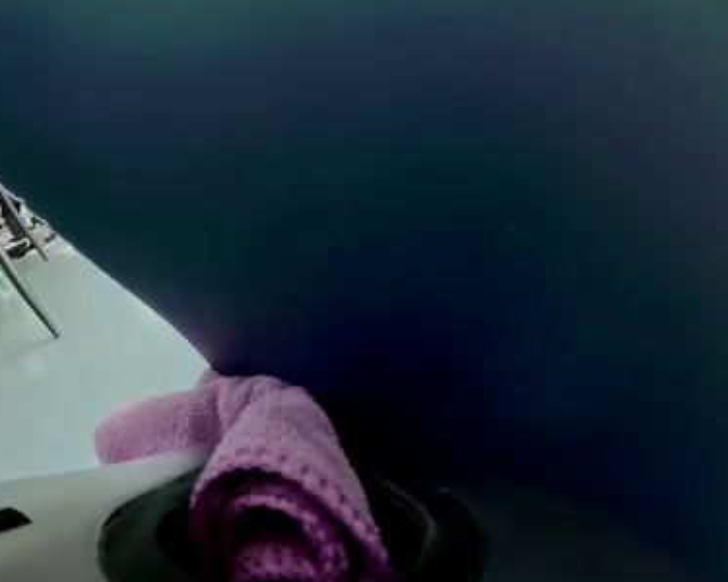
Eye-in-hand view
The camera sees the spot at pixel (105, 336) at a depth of 0.76 metres.
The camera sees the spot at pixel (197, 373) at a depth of 0.68 metres.
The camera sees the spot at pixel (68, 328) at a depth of 0.77 metres.
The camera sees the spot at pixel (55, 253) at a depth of 1.34 metres.
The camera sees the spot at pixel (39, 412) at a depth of 0.48 metres.
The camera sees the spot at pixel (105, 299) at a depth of 0.94 metres.
